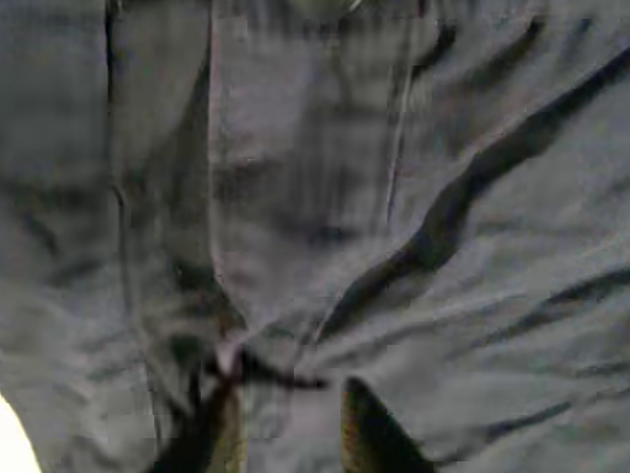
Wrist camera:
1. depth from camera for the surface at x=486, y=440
About 183 mm.
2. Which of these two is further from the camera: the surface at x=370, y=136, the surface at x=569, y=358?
The surface at x=569, y=358.
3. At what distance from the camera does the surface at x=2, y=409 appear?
About 131 mm.
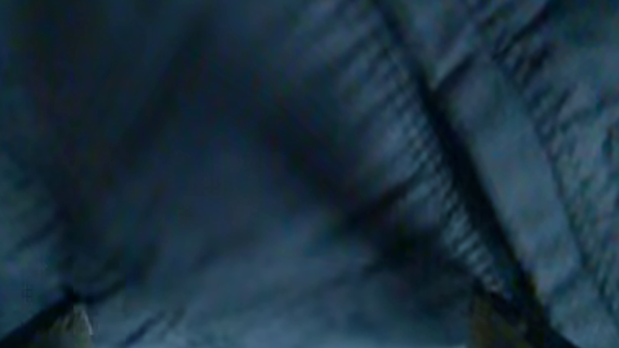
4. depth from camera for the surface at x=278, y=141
About 96 mm.
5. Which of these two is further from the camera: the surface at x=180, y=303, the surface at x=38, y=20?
The surface at x=180, y=303.
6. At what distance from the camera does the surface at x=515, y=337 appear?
About 82 mm.
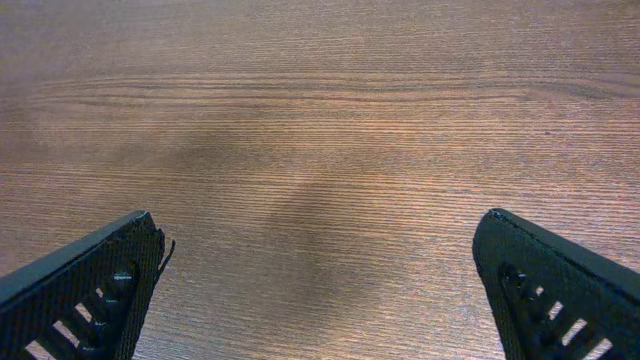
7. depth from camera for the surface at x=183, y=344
About 198 mm.
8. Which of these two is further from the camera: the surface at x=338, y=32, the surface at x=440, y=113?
The surface at x=338, y=32.
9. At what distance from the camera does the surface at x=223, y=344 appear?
About 195 mm.
